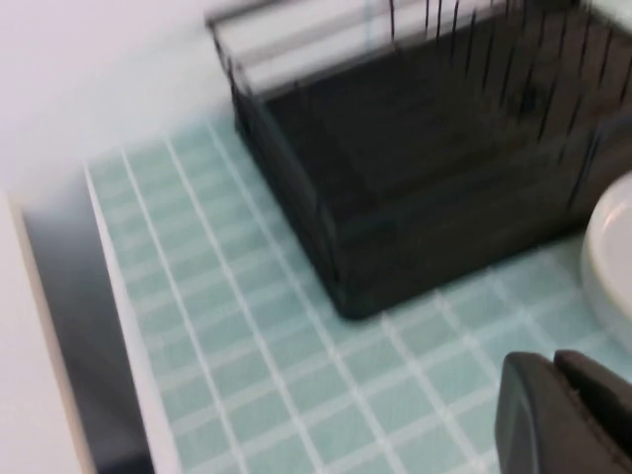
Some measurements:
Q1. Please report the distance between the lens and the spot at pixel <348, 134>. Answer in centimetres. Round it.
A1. 63

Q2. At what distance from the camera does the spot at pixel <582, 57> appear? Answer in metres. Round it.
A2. 0.66

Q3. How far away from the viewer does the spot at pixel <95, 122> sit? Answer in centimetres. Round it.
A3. 63

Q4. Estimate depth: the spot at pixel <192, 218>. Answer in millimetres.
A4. 600

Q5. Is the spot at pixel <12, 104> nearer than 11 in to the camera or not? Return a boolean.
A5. false

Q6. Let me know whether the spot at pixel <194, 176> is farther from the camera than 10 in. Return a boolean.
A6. true

